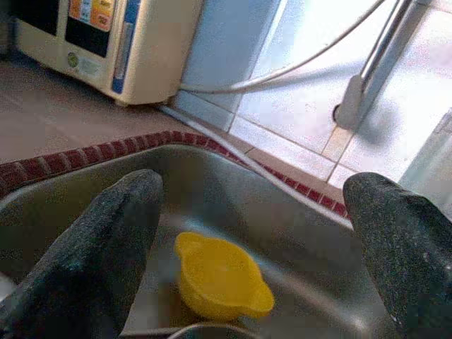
**Does the yellow bowl measure wider than 4 cm across?
[A] Yes [B] No**
[A]

**i need the depth for the yellow bowl
[A] 68.9 cm [B] 142.6 cm [C] 33.3 cm**
[C]

